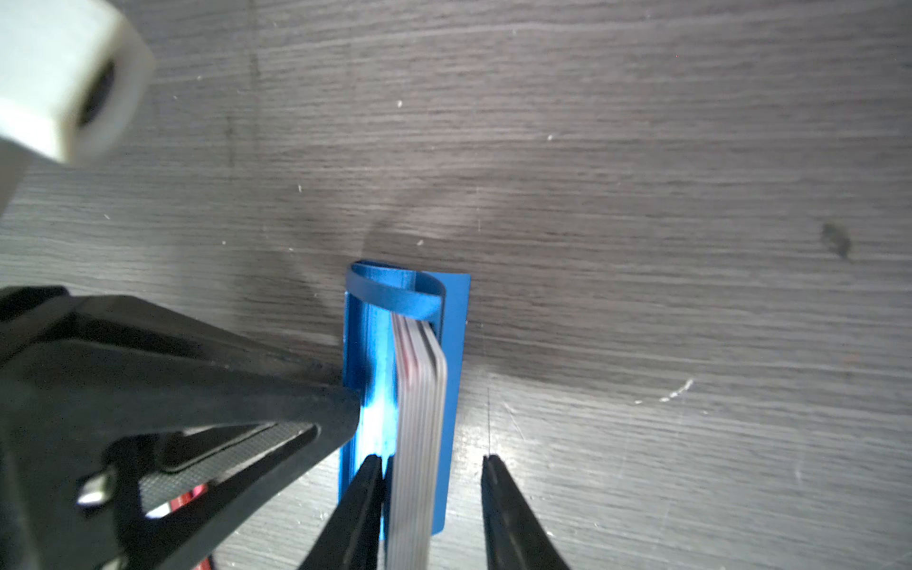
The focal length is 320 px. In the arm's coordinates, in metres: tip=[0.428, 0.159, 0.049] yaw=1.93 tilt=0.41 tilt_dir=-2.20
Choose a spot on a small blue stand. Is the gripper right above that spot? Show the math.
Small blue stand: pixel (368, 355)
Where the gripper would land: (445, 469)
Offset right in the image ~ -0.032 m
Offset up in the image ~ 0.026 m
Image right, in the arm's axes = (cos(yaw), sin(yaw)) = (cos(1.93), sin(1.93)) = (-0.352, 0.936)
Image up, in the arm's axes = (-sin(yaw), cos(yaw)) = (-0.936, -0.352)
Move = offset right * image right + offset up * image up = -0.032 * (-0.352, 0.936) + 0.026 * (-0.936, -0.352) = (-0.013, -0.039) m
Target = tip + move = (0.428, 0.159) + (-0.013, -0.039) = (0.415, 0.120) m
Distance to move = sqrt((-0.013)**2 + (-0.039)**2) = 0.041 m
Lined up (within 0.02 m)? 0.041 >= 0.02, so no
